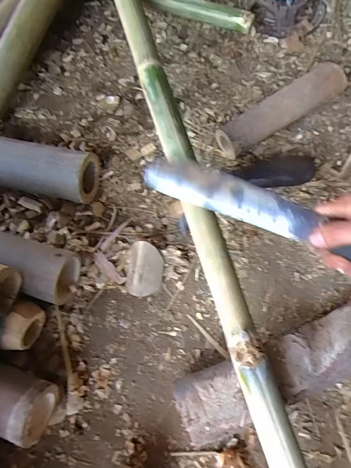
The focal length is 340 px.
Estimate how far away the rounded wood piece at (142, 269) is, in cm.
48.4
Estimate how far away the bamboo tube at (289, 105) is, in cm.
55.2
